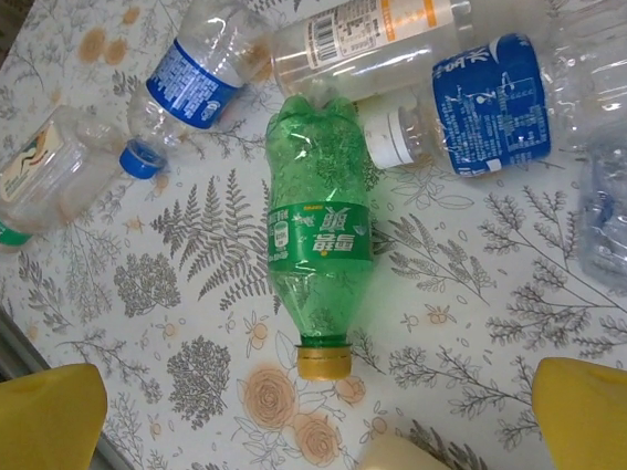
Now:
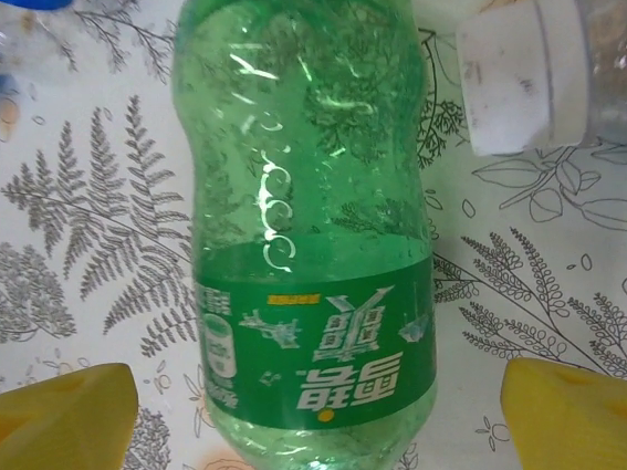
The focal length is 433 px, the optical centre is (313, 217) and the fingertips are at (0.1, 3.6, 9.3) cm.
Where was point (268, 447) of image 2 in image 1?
[300, 272]
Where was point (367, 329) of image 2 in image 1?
[340, 221]
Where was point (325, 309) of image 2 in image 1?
[324, 211]
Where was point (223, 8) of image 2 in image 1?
[284, 118]
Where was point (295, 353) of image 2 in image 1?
[313, 227]
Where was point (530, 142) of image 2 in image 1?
[390, 157]
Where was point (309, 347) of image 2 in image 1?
[318, 225]
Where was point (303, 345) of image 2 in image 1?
[315, 224]
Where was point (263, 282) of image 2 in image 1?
[301, 202]
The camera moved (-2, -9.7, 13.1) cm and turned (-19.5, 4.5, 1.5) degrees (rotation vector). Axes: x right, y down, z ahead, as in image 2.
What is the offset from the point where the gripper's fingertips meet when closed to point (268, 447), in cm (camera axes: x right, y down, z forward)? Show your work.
Match in image 1: (300, 272)
Lens distortion: small
Corrected for the turn = (300, 272) rotated by (19.5, -4.5, -1.5) degrees = (265, 124)
Disparity in y = 124 − 447 = -323 px
Pixels from centre = 124 − 217 = -93 px
Depth = (focal length × move down − pixels from centre × move ahead) ÷ disparity = (433 × (-9.7) − (-93) × 13.1) ÷ (-323) = (-4200.1 − (-1218.3)) ÷ (-323) = -2981.8 ÷ (-323) = 9.2 cm
Right of the camera = (x − centre x) × depth ÷ focal length = (268 − 313) × 9.2 ÷ 433 = -1.0 cm
Down from the camera = (y − centre y) × depth ÷ focal length = (447 − 217) × 9.2 ÷ 433 = 4.9 cm
From the fingertips = (right, down, depth) − fingertips = (-1.0, 4.9, 9.2) − (0.1, 3.6, 9.3) = (-1.1, 1.3, -0.1) cm
Between the fingers? maybe
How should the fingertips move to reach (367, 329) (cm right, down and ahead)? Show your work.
Match in image 1: (340, 221)
Lens distortion: small
Corrected for the turn = (340, 221) rotated by (19.5, -4.5, -1.5) degrees = (304, 68)
Disparity in y = 68 − 329 = -261 px
Pixels from centre = 68 − 217 = -149 px
Depth = (focal length × move down − pixels from centre × move ahead) ÷ disparity = (433 × (-9.7) − (-149) × 13.1) ÷ (-261) = (-4200.1 − (-1951.9)) ÷ (-261) = -2248.2 ÷ (-261) = 8.6 cm
Right of the camera = (x − centre x) × depth ÷ focal length = (367 − 313) × 8.6 ÷ 433 = 1.1 cm
Down from the camera = (y − centre y) × depth ÷ focal length = (329 − 217) × 8.6 ÷ 433 = 2.2 cm
From the fingertips = (right, down, depth) − fingertips = (1.1, 2.2, 8.6) − (0.1, 3.6, 9.3) = (1.0, -1.4, -0.7) cm
Between the fingers? maybe
